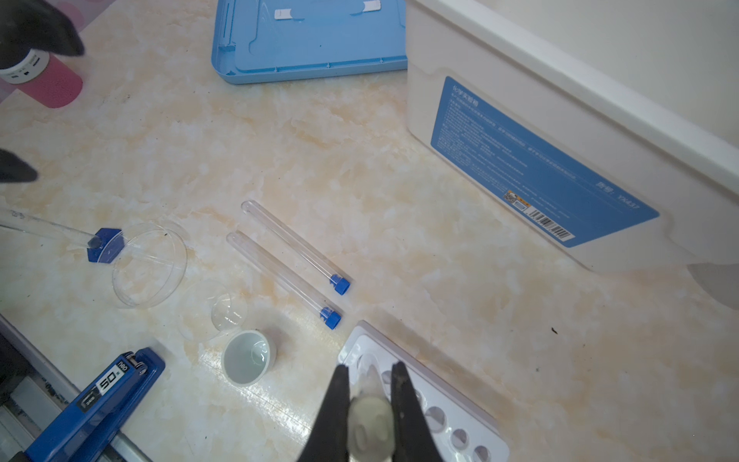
Depth-wise, of the spot at column 634, row 211 and the spot at column 457, row 302, the nearer is the spot at column 634, row 211.
Between the spot at column 133, row 288 and the spot at column 523, row 392, the one lying at greater depth is the spot at column 133, row 288.
Of the spot at column 446, row 35 and the spot at column 66, row 328, the one with the larger depth is the spot at column 66, row 328.
From the lens, the spot at column 163, row 380 is about 267 millimeters away.
The real-world distance between the spot at column 523, row 392 and the spot at column 457, row 302 is approximately 96 millimeters.
Going straight from the spot at column 446, row 35 to the spot at column 66, row 328 covers 467 millimeters.
Taking depth into account, the spot at column 133, row 288 and the spot at column 634, row 211 are 479 millimeters apart.
